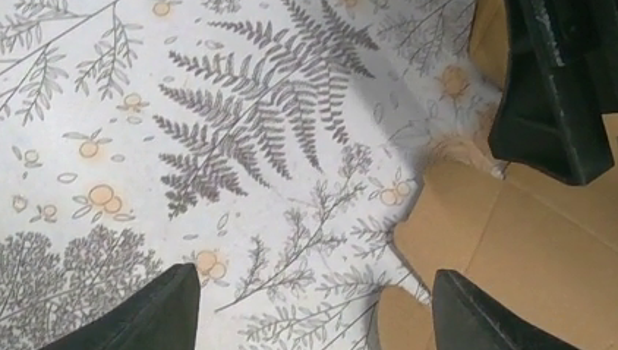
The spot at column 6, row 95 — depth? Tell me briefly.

31.2 cm or so.

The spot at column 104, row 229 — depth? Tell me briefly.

30.5 cm or so.

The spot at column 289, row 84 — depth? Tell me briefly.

35.2 cm or so.

